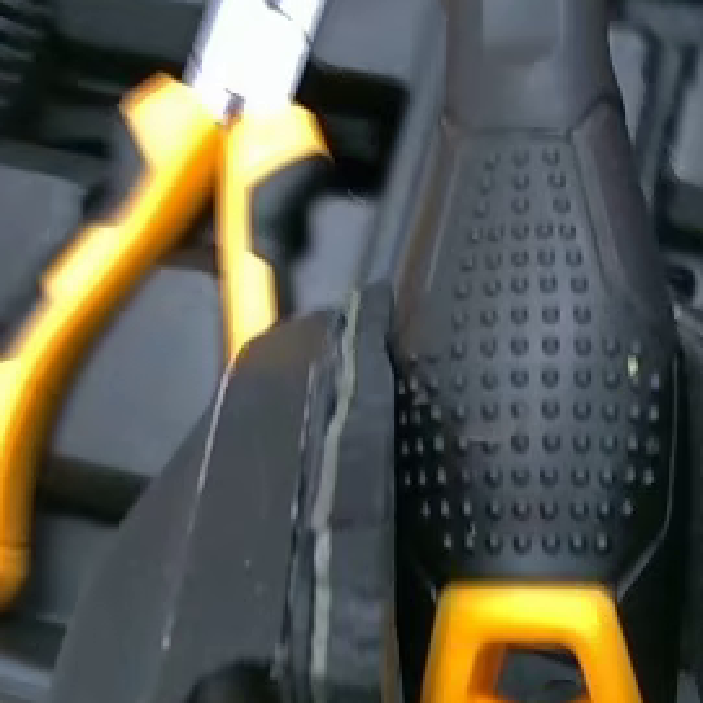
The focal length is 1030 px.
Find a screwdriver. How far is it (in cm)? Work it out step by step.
Location: (535, 455)
Opposite edges: (392, 332), (674, 325)
Size in pixels = sqrt((674 - 392)**2 + (332 - 325)**2) = 282 px
Real size ~ 2.2 cm
Distance from the camera = focal length * real size / size in pixels = 1030 * 2.2 / 282 = 8.0 cm
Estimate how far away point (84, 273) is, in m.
0.16
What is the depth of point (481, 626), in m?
0.07
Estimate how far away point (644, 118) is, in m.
0.18
